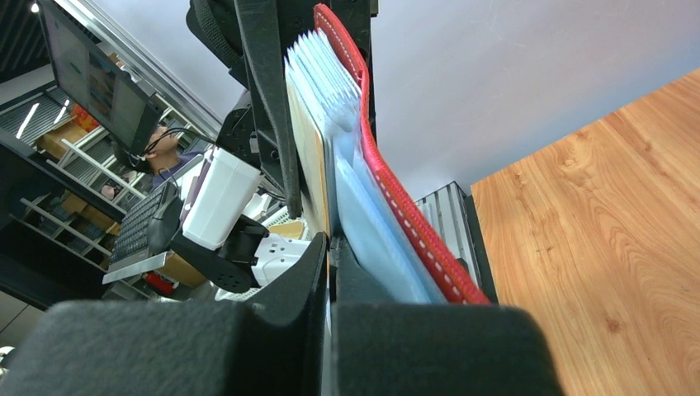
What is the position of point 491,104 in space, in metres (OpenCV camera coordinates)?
(0.258, -0.163, 0.630)

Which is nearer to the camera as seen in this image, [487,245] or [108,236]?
[487,245]

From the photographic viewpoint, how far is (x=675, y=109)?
503 mm

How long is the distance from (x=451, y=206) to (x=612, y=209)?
27.3 cm

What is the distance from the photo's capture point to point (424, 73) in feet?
2.007

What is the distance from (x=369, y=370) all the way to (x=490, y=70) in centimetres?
65.4

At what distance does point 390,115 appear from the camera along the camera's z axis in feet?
2.199

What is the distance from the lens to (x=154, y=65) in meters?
0.641

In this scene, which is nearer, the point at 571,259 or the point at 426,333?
the point at 426,333

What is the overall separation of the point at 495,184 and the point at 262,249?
1.433ft

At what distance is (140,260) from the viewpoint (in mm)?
612

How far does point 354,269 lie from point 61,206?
508.7 cm

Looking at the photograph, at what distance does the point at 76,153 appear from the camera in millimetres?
3620

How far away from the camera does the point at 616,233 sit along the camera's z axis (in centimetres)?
44.3

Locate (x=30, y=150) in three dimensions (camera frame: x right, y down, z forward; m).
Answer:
(-3.294, -0.472, 3.658)

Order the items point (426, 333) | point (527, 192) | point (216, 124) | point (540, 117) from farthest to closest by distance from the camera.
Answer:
point (216, 124)
point (540, 117)
point (527, 192)
point (426, 333)

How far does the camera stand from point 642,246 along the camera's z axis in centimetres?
41.3

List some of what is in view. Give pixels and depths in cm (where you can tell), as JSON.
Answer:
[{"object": "tan credit card", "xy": [309, 148]}, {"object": "red cover", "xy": [396, 198], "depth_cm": 10.1}, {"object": "sleeves", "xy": [363, 223], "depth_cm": 10.9}]
